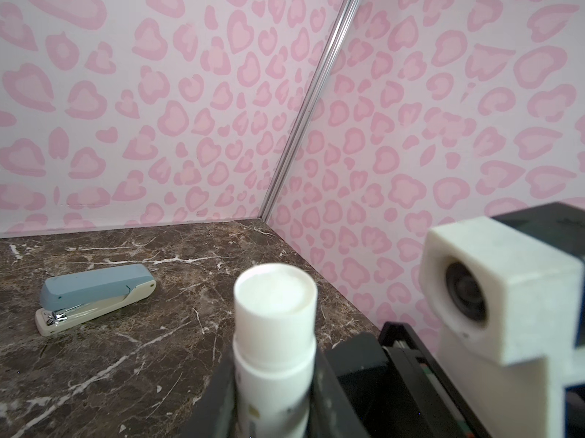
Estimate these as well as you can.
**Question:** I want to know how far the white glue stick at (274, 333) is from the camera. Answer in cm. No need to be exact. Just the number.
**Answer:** 6

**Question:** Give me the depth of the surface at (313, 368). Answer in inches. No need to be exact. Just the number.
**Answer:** 3

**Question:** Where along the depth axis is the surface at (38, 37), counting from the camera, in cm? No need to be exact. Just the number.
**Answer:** 33

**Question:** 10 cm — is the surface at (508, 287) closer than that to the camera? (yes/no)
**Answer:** yes

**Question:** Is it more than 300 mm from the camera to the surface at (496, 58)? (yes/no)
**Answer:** yes

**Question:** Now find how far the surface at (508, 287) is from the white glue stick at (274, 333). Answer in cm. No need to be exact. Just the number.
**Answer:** 6

